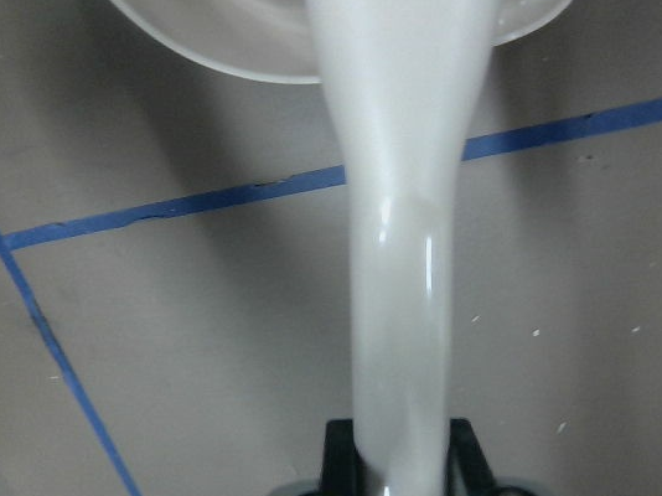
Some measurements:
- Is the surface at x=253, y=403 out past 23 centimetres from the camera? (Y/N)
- Y.
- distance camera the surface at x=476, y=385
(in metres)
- The camera is 0.320 metres from the surface at x=476, y=385.
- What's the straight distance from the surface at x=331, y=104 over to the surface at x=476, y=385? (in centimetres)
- Just about 23.4 centimetres.
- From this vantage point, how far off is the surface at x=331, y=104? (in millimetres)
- About 130 millimetres.
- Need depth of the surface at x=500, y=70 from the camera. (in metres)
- I'd say 0.244 metres.
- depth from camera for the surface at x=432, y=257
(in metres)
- I'd estimate 0.129 metres.
